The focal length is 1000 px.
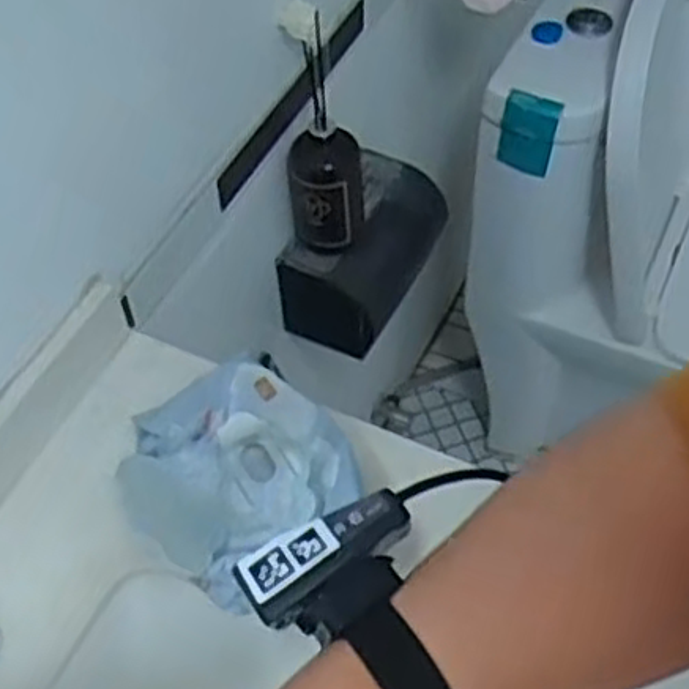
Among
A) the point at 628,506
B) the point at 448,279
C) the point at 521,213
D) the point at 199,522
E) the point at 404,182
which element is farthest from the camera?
the point at 448,279

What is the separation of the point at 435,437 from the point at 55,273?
838 millimetres

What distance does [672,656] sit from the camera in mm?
370

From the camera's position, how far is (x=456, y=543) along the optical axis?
0.386m

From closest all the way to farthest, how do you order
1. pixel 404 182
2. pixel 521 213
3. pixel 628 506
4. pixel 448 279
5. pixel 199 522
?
pixel 628 506
pixel 199 522
pixel 404 182
pixel 521 213
pixel 448 279

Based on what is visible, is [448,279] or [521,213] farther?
[448,279]

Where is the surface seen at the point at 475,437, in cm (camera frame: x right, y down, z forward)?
(25.3, 18.0, 191.6)

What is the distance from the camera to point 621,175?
151.7 centimetres

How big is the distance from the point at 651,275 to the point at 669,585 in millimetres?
1273

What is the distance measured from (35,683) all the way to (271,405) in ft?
0.876

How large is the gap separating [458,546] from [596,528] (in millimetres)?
59

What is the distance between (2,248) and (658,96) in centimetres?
98.4

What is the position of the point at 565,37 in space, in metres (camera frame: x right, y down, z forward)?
(0.289, -0.401, 1.321)

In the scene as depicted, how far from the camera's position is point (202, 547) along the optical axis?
0.690 meters

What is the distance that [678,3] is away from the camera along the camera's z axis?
1.431 meters

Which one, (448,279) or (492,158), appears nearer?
(492,158)

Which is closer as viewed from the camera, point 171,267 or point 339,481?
point 339,481

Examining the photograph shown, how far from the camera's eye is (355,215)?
3.608ft

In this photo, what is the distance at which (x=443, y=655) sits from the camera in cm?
35.8

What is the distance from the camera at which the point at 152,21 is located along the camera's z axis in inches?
53.53

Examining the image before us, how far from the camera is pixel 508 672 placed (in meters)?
0.356

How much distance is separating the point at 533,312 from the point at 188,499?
899mm

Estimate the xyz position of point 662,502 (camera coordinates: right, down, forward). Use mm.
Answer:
(111, 55, 342)
